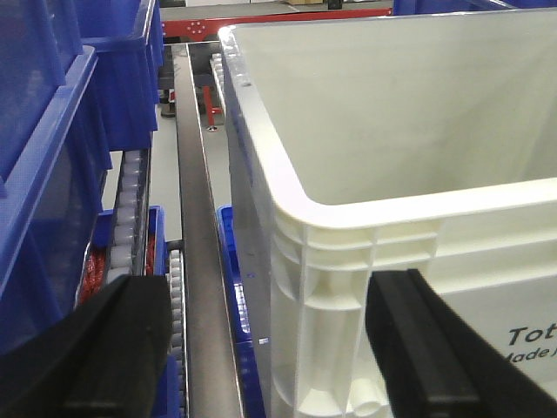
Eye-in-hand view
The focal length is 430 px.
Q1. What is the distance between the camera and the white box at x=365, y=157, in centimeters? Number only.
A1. 48

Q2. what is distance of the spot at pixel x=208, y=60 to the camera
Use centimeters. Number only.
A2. 102

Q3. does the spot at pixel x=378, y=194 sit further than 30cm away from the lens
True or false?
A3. True

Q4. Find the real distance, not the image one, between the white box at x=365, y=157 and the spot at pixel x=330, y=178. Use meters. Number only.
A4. 0.05

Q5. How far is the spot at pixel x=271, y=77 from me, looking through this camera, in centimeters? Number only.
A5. 41

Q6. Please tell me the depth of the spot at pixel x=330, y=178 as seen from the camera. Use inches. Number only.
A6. 19

